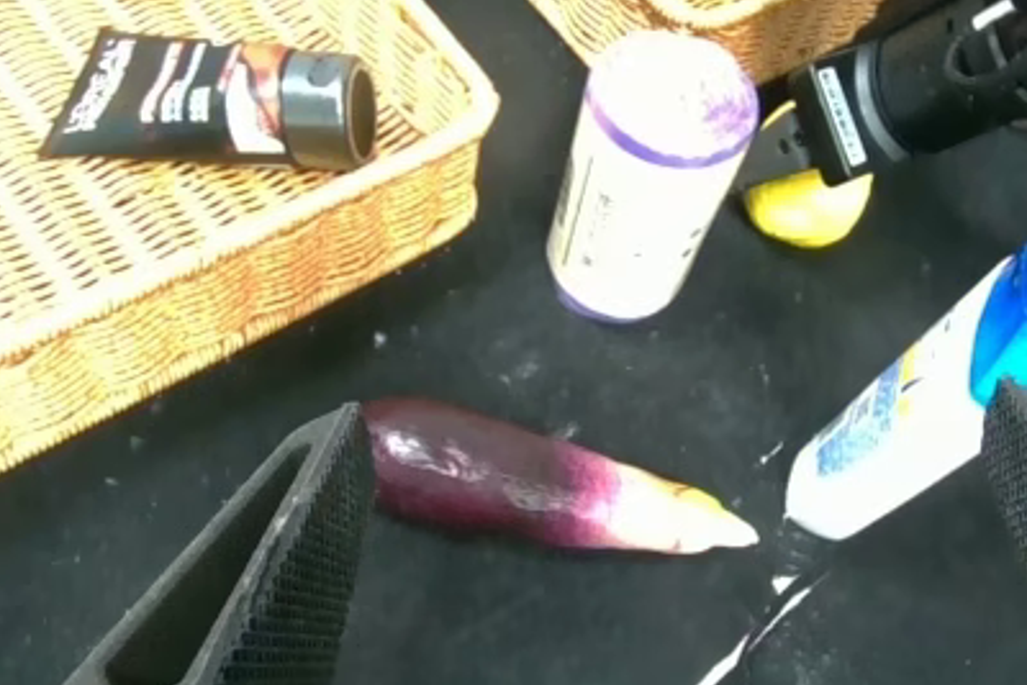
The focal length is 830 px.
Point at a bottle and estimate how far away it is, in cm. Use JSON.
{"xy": [933, 388], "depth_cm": 27.2}
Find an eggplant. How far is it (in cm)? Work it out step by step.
Pixel: (537, 483)
Opposite edges: (543, 541), (568, 442)
Size in pixels = √((568 - 543)² + (541 - 442)²) = 102 px
Real size ≈ 3.9 cm
Distance = focal length · real size / size in pixels = 830 · 3.9 / 102 = 31.7 cm
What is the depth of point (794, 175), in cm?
40.4
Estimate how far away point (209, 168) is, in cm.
36.7
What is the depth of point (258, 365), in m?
0.340
